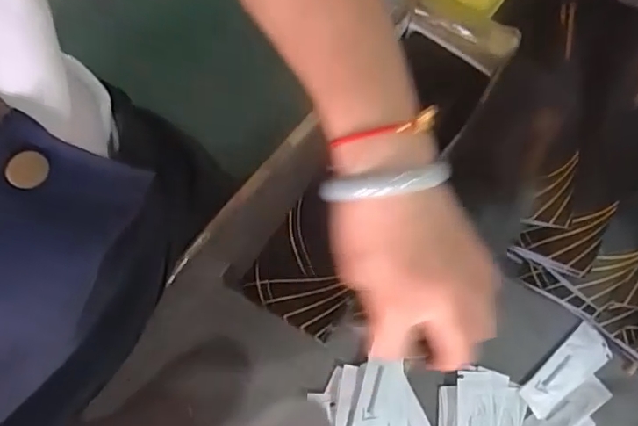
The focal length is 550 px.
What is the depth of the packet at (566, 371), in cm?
48.3
